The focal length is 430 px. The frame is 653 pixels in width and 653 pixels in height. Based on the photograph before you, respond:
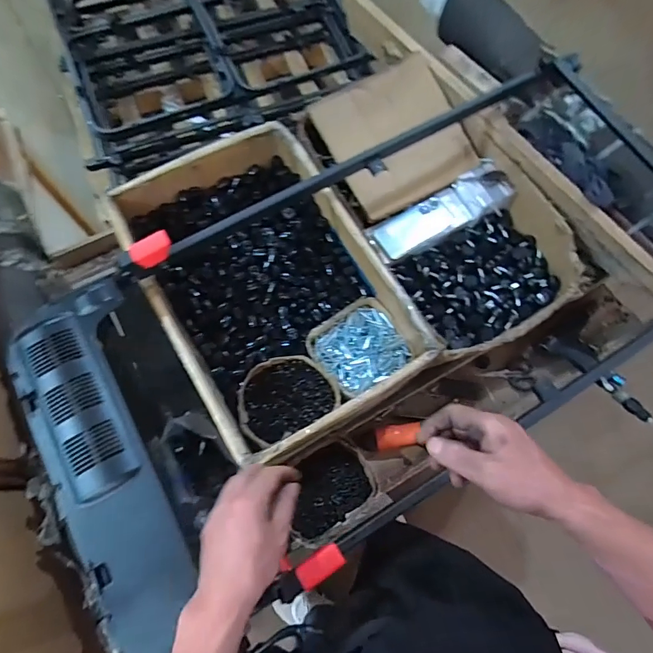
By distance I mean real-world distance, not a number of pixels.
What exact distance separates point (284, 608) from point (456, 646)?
1.073 metres

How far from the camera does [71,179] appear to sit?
5.775 feet

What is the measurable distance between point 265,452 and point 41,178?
1000mm

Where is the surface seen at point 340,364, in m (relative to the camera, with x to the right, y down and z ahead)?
(0.025, 0.067, 0.760)

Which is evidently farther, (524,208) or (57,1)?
(57,1)

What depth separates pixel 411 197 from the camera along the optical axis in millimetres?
845

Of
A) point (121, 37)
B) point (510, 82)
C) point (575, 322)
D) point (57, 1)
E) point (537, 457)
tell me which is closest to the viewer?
point (537, 457)

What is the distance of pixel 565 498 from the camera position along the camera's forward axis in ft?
1.250

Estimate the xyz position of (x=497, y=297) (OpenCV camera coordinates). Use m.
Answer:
(0.326, -0.055, 0.814)

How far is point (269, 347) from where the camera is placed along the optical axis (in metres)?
0.800

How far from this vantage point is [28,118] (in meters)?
1.741

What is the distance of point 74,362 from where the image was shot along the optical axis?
0.577 meters

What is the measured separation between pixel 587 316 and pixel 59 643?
3.414 feet

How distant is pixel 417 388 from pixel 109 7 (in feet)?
6.843

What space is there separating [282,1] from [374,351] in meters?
1.771

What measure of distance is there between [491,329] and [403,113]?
484 millimetres

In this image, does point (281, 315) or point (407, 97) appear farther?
point (407, 97)

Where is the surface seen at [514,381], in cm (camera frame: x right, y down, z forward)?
(37.5, 10.9, 85.1)

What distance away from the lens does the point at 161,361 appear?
89.8 cm

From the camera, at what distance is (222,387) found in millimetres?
724

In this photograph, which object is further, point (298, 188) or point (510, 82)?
point (510, 82)

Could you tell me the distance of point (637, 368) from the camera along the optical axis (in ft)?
4.550

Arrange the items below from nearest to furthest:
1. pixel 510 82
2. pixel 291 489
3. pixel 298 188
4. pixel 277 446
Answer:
1. pixel 291 489
2. pixel 277 446
3. pixel 298 188
4. pixel 510 82
